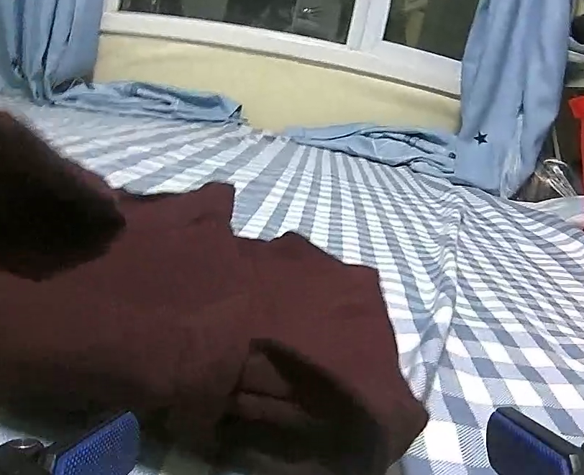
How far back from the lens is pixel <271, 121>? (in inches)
Approximately 63.8 in.
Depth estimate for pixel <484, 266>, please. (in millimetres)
Approximately 530 mm.
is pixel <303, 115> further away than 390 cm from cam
No.
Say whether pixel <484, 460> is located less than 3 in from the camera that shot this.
No.
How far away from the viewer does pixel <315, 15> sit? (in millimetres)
Approximately 1646 mm.
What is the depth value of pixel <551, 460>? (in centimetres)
Approximately 9.3 cm.
